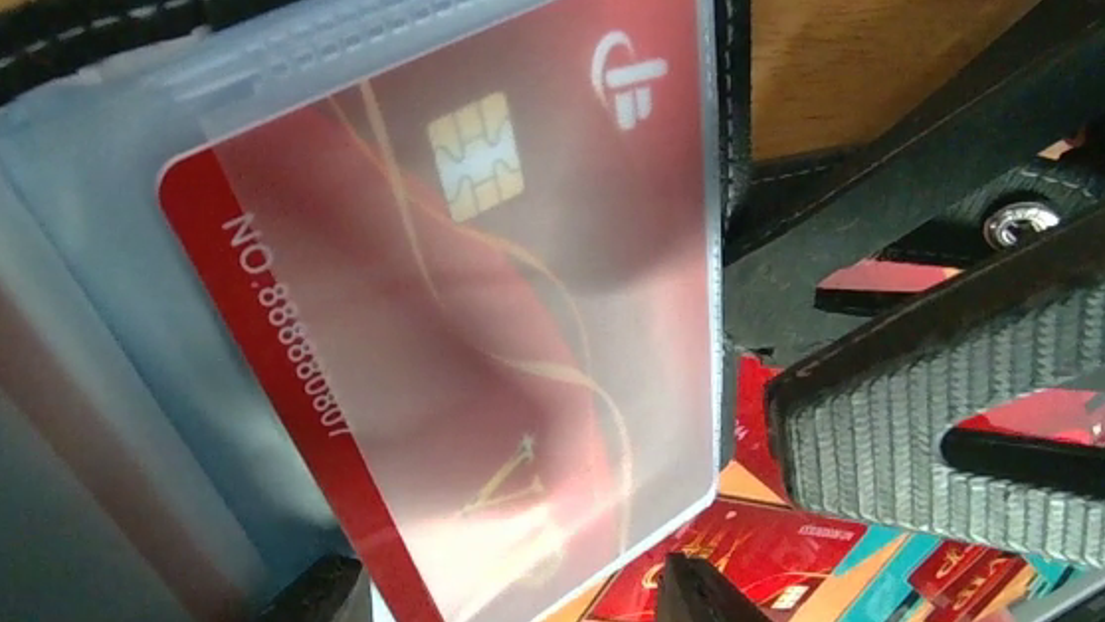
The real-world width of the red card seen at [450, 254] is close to 2.2 inches.
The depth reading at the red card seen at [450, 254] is 3.1 inches.
